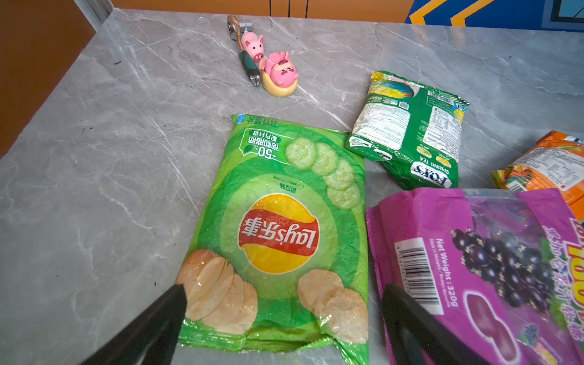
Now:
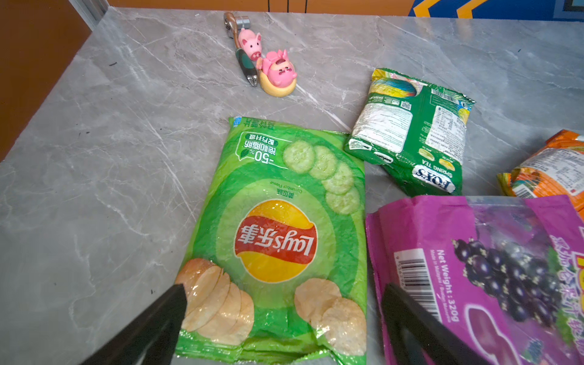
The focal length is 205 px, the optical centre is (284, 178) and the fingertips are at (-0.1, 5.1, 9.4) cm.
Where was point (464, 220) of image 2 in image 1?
[462, 211]
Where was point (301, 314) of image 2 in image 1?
[305, 304]
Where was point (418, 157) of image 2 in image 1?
[416, 154]
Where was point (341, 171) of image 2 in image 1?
[342, 167]
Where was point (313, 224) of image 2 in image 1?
[315, 218]
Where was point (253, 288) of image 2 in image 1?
[256, 279]
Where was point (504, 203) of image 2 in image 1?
[498, 196]
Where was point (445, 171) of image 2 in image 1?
[442, 168]
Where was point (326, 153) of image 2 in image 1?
[327, 150]
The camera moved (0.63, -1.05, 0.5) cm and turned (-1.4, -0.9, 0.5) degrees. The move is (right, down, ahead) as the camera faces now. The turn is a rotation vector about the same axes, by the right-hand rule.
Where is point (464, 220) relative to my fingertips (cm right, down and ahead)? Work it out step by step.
Match in image 1: (462, 211)
Lens distortion: small
With the camera's turn undone = (462, 211) rotated by (1.4, 0.9, -0.5) degrees = (467, 205)
Parallax in y = 205 − 220 = -15 px
Pixels from centre = 205 − 178 = 27 px
Depth = (focal length × move down − pixels from centre × move ahead) / parallax = (205 × (-1.05) − 27 × 0.5) / (-15) = (-215.25 − 13.5) / (-15) = -228.75 / (-15) = 15.2 cm
Right of the camera ≈ 13.4 cm
Down from the camera ≈ 2.9 cm
Offset = (right, down, depth) − fingertips = (13.4, 2.9, 15.2) − (-0.1, 5.1, 9.4) = (13.5, -2.2, 5.8) cm
Is that point where the fingertips would close? no
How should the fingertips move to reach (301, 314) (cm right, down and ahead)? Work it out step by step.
Match in image 1: (305, 304)
Lens distortion: small
With the camera's turn undone = (305, 304) rotated by (1.4, 0.9, -0.5) degrees = (309, 297)
Parallax in y = 297 − 314 = -17 px
Pixels from centre = 297 − 178 = 119 px
Depth = (focal length × move down − pixels from centre × move ahead) / parallax = (205 × (-1.05) − 119 × 0.5) / (-17) = (-215.25 − 59.5) / (-17) = -274.75 / (-17) = 16.2 cm
Right of the camera ≈ 1.4 cm
Down from the camera ≈ 10.1 cm
Offset = (right, down, depth) − fingertips = (1.4, 10.1, 16.2) − (-0.1, 5.1, 9.4) = (1.5, 5.0, 6.8) cm
Is that point where the fingertips would close? no
